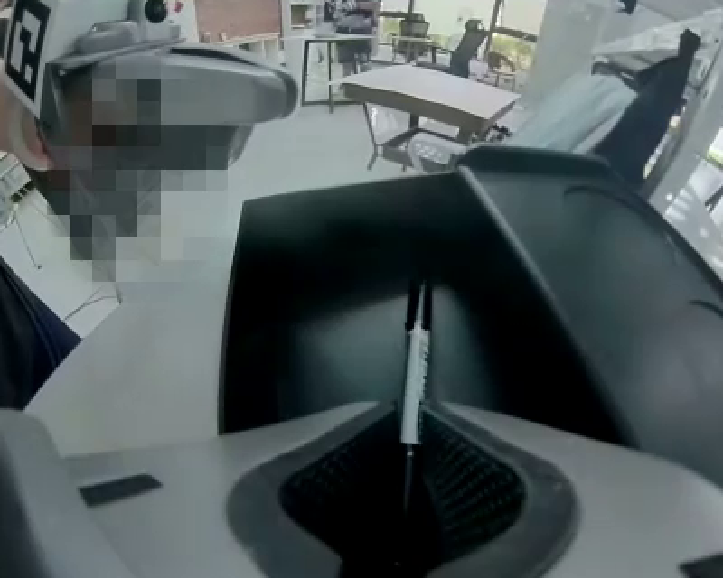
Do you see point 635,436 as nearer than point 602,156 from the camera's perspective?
Yes

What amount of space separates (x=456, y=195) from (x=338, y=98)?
328.3cm

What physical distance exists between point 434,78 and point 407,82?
21.2 cm

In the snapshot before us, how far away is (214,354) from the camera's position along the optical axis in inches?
6.38

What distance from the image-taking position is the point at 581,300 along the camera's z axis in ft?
0.29

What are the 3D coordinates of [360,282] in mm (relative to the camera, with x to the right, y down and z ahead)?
(-1, -4, 183)

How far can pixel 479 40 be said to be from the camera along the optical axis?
2.09m

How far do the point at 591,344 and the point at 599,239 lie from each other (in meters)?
0.07

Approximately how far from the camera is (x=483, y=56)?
9.701 feet

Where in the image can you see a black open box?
(324, 311)

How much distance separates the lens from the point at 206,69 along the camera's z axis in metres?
0.10

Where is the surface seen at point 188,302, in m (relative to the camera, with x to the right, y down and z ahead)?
(-0.124, 0.011, 0.186)

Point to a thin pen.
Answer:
[413,365]

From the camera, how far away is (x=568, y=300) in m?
0.09

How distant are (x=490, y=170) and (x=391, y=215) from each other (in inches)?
2.77

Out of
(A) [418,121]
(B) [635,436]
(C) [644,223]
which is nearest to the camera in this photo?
(B) [635,436]

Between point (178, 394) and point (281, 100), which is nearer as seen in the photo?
point (281, 100)

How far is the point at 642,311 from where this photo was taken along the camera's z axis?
80 millimetres

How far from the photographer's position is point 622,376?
0.221 feet
